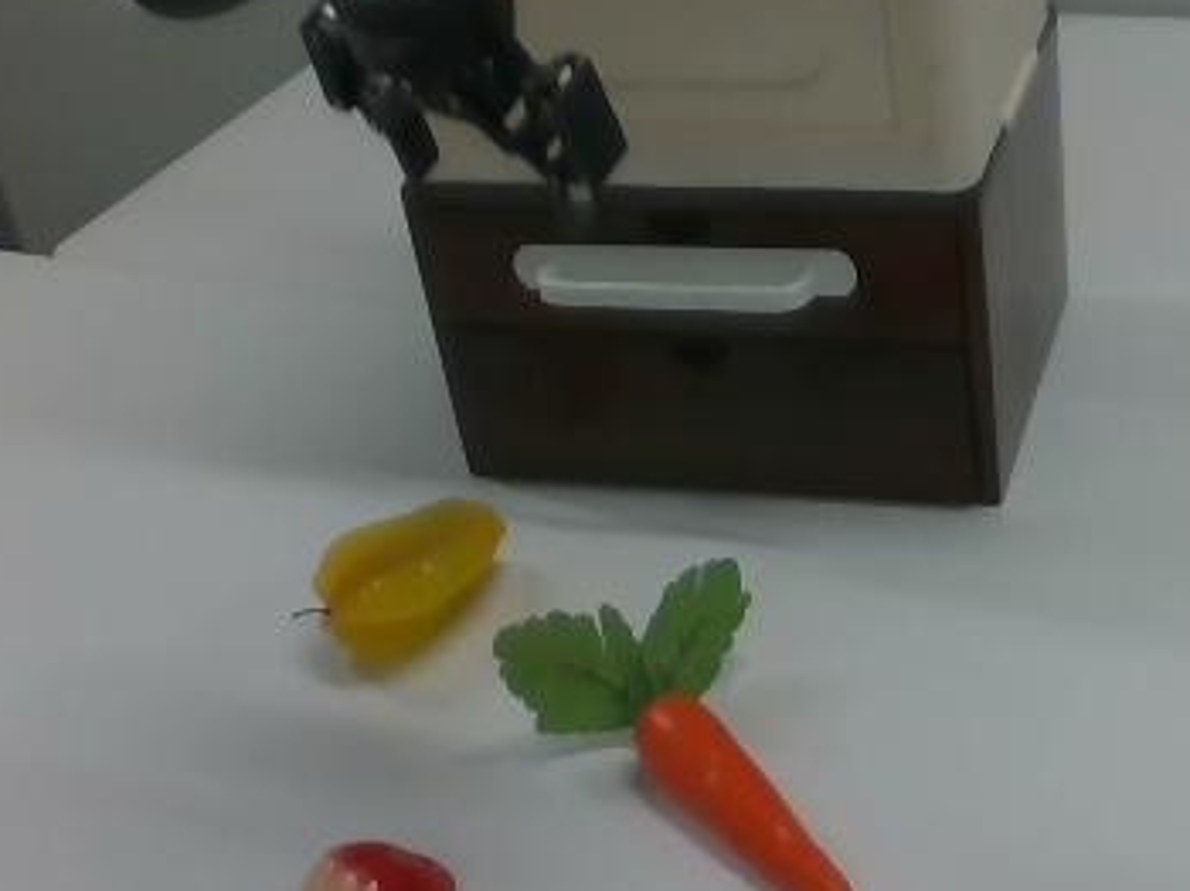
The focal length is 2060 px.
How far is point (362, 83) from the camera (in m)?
0.969
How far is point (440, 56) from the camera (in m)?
0.863
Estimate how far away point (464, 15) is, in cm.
85.3
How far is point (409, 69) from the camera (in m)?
0.868
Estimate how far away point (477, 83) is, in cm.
89.7
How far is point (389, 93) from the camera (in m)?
0.929
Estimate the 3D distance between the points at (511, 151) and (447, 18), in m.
0.084
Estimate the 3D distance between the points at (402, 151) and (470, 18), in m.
0.139
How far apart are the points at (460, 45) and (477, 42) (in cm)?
0.8
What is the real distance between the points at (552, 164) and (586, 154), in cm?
2.6
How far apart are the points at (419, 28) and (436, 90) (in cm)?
7.0
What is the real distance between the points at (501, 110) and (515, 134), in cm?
1.2
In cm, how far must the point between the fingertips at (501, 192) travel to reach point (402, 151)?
5.0
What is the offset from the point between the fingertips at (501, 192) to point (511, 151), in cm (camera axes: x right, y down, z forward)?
1.3, -1.0, -7.0
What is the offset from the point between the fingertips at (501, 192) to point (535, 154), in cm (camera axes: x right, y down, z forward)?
2.3, -0.8, -6.8
